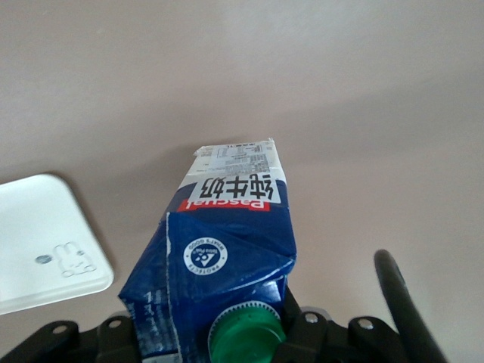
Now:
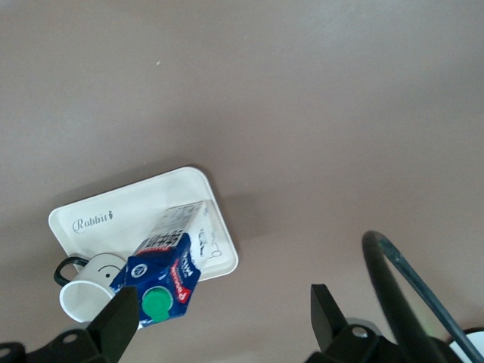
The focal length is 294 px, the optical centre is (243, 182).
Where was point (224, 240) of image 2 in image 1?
[98, 256]
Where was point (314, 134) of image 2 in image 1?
[188, 144]
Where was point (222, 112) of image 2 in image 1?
[81, 114]
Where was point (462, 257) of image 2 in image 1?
[351, 277]
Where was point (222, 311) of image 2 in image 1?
hidden
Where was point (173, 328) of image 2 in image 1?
hidden
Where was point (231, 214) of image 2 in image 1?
[102, 227]
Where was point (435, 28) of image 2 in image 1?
[310, 37]
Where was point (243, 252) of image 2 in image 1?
[120, 268]
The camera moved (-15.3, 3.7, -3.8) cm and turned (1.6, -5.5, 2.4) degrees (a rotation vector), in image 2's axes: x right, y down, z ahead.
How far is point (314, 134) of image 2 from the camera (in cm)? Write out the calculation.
Match in image 1: (188, 144)
Lens distortion: small
Without the rotation = (188, 144) rotated by (-1.6, 5.5, -2.4) degrees = (216, 154)
Disparity in x = 216 - 314 = -98 px
Pixels from centre = 216 - 243 = -27 px
Depth = (focal length * move right - pixels from centre * move ahead) / disparity = (294 * (-15.3) - (-27) * (-3.8)) / (-98) = (-4498.2 - 102.6) / (-98) = -4600.8 / (-98) = 46.9 cm
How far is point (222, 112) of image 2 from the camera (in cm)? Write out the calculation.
Match in image 1: (81, 114)
Lens distortion: small
Without the rotation = (81, 114) rotated by (-1.6, 5.5, -2.4) degrees = (114, 131)
Disparity in x = 114 - 222 = -108 px
Pixels from centre = 114 - 243 = -129 px
Depth = (focal length * move right - pixels from centre * move ahead) / disparity = (294 * (-15.3) - (-129) * (-3.8)) / (-108) = (-4498.2 - 490.2) / (-108) = -4988.4 / (-108) = 46.2 cm
